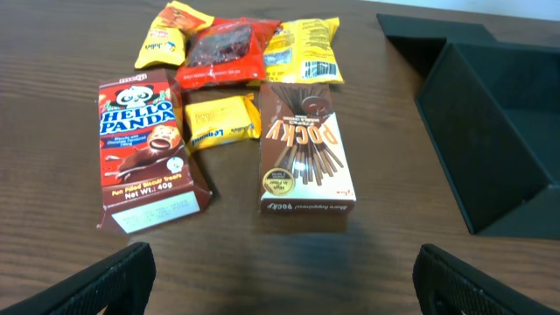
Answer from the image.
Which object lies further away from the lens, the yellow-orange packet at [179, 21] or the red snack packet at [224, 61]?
The yellow-orange packet

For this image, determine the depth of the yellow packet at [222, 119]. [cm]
Around 26.4 centimeters

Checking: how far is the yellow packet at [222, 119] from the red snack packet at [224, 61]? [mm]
Around 81 millimeters

